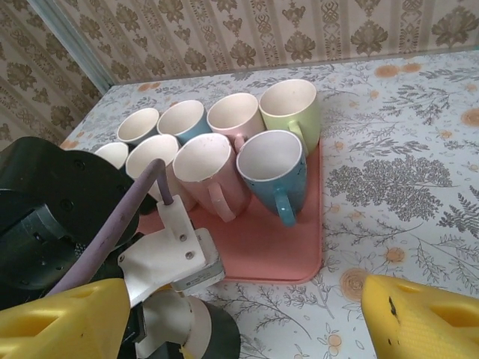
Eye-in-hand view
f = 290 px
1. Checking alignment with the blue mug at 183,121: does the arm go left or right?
left
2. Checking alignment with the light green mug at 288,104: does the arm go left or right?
right
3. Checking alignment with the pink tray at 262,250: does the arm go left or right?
right
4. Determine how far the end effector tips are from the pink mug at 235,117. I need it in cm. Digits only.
40.0
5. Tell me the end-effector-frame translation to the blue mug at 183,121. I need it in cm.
left by 9.6, down by 4.9 and forward by 42.2
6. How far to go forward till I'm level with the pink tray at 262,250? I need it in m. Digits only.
0.243
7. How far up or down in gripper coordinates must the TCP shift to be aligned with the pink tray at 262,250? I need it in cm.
down by 17.9
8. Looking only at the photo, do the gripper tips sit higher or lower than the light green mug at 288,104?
lower
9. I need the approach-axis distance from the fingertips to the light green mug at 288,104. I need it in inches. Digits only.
15.1
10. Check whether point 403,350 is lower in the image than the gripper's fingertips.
yes
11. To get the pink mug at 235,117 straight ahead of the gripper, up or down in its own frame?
down
